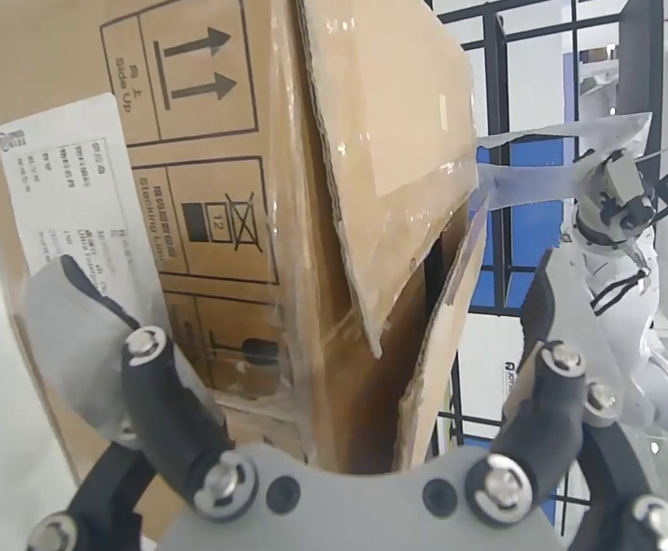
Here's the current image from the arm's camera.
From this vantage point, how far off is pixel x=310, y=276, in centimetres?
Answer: The depth is 9.6 cm.
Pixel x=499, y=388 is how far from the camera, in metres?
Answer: About 3.297 m.
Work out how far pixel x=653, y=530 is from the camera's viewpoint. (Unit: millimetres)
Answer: Depth: 59 mm.
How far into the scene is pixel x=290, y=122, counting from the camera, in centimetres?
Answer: Close to 8.5 cm.
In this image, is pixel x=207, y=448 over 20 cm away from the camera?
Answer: no
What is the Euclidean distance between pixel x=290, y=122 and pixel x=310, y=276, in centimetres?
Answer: The distance is about 3.8 cm.
